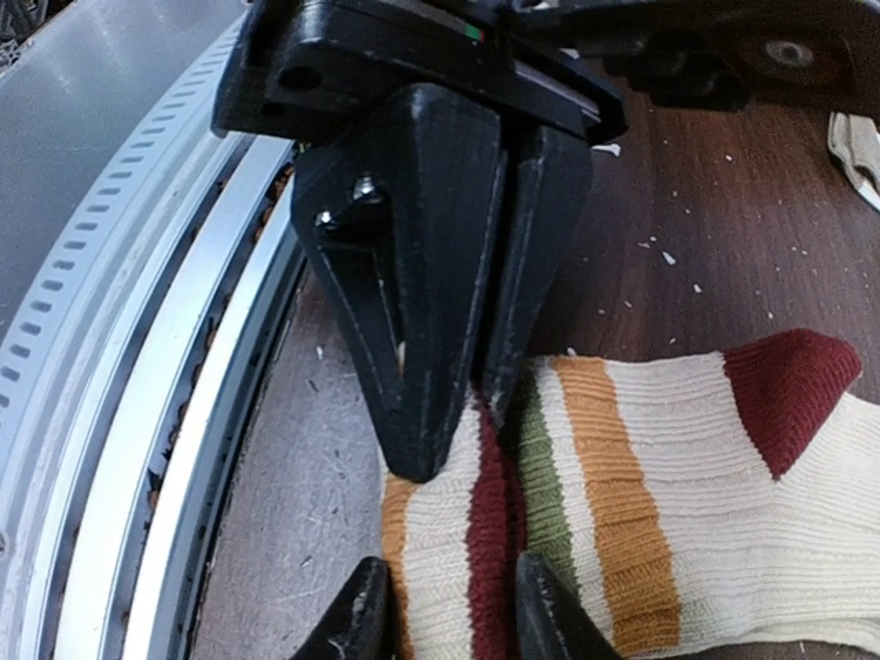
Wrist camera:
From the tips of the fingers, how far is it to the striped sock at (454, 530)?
0.7 inches

